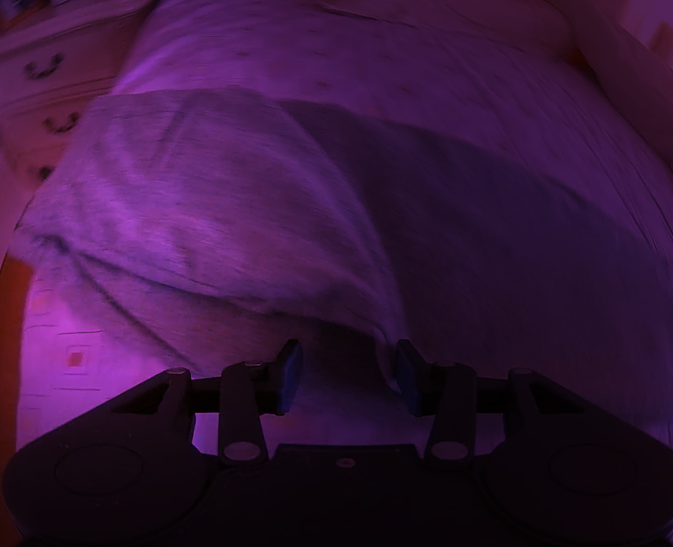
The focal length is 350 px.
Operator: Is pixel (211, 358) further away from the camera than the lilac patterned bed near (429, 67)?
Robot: no
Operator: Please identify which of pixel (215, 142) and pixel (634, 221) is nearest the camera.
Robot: Between pixel (634, 221) and pixel (215, 142), the nearer to the camera turns out to be pixel (215, 142).
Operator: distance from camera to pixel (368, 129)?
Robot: The depth of pixel (368, 129) is 23.2 centimetres.
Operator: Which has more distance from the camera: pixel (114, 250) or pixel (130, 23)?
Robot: Ranking pixel (130, 23) and pixel (114, 250) by depth, the farther comes out as pixel (130, 23).
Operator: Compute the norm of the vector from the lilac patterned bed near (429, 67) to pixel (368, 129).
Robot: The segment joining the lilac patterned bed near (429, 67) and pixel (368, 129) has a length of 22.9 centimetres.
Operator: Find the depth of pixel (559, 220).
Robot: From where the picture was taken, pixel (559, 220) is about 23.8 centimetres away.
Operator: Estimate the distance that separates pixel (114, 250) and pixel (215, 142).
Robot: A string stretched from pixel (114, 250) to pixel (215, 142) would measure 8.8 centimetres.
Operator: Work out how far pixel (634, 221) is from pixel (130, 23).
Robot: Going straight from pixel (634, 221) to pixel (130, 23) covers 90.5 centimetres.
